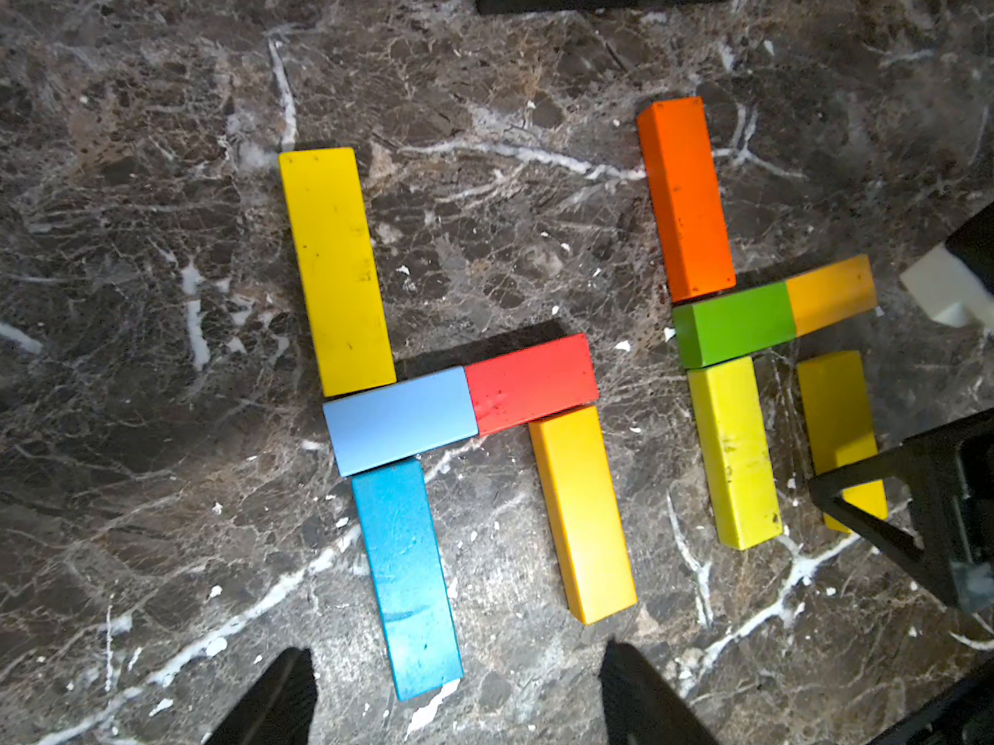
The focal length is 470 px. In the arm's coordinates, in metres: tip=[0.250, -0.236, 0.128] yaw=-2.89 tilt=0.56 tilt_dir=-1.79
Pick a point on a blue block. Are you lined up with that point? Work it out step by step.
Blue block: pixel (395, 517)
Spot straight below the gripper: (383, 539)
Offset right in the image ≈ 0.004 m
Offset up in the image ≈ 0.008 m
Image right, in the arm's axes = (cos(yaw), sin(yaw)) = (cos(-2.89), sin(-2.89)) = (-0.969, -0.249)
Image up, in the arm's axes = (-sin(yaw), cos(yaw)) = (0.249, -0.969)
Move = offset right × image right + offset up × image up = 0.004 × (-0.969, -0.249) + 0.008 × (0.249, -0.969) = (-0.002, -0.009) m
New position = tip + move = (0.250, -0.236) + (-0.002, -0.009) = (0.248, -0.245) m
Distance to move = √((-0.002)² + (-0.009)²) = 0.009 m
Lined up (within 0.02 m)? 0.009 < 0.02, so yes
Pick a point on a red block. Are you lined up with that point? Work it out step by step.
Red block: pixel (539, 381)
Spot straight below the gripper: (383, 539)
Offset right in the image ≈ 0.068 m
Offset up in the image ≈ 0.061 m
Image right, in the arm's axes = (cos(yaw), sin(yaw)) = (cos(-2.89), sin(-2.89)) = (-0.969, -0.249)
Image up, in the arm's axes = (-sin(yaw), cos(yaw)) = (0.249, -0.969)
Move = offset right × image right + offset up × image up = 0.068 × (-0.969, -0.249) + 0.061 × (0.249, -0.969) = (-0.051, -0.076) m
New position = tip + move = (0.250, -0.236) + (-0.051, -0.076) = (0.199, -0.312) m
Distance to move = √((-0.051)² + (-0.076)²) = 0.092 m
Lined up (within 0.02 m)? 0.092 ≥ 0.02, so no
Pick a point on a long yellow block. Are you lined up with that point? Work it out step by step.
Long yellow block: pixel (580, 506)
Spot straight below the gripper: (383, 539)
Offset right in the image ≈ 0.090 m
Offset up in the image ≈ 0.008 m
Image right, in the arm's axes = (cos(yaw), sin(yaw)) = (cos(-2.89), sin(-2.89)) = (-0.969, -0.249)
Image up, in the arm's axes = (-sin(yaw), cos(yaw)) = (0.249, -0.969)
Move = offset right × image right + offset up × image up = 0.090 × (-0.969, -0.249) + 0.008 × (0.249, -0.969) = (-0.085, -0.030) m
New position = tip + move = (0.250, -0.236) + (-0.085, -0.030) = (0.165, -0.266) m
Distance to move = √((-0.085)² + (-0.030)²) = 0.090 m
Lined up (within 0.02 m)? 0.090 ≥ 0.02, so no
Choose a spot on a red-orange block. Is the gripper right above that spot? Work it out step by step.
Red-orange block: pixel (673, 126)
Spot straight below the gripper: (383, 539)
Offset right in the image ≈ 0.139 m
Offset up in the image ≈ 0.177 m
Image right, in the arm's axes = (cos(yaw), sin(yaw)) = (cos(-2.89), sin(-2.89)) = (-0.969, -0.249)
Image up, in the arm's axes = (-sin(yaw), cos(yaw)) = (0.249, -0.969)
Move = offset right × image right + offset up × image up = 0.139 × (-0.969, -0.249) + 0.177 × (0.249, -0.969) = (-0.091, -0.206) m
New position = tip + move = (0.250, -0.236) + (-0.091, -0.206) = (0.159, -0.442) m
Distance to move = √((-0.091)² + (-0.206)²) = 0.225 m
Lined up (within 0.02 m)? 0.225 ≥ 0.02, so no
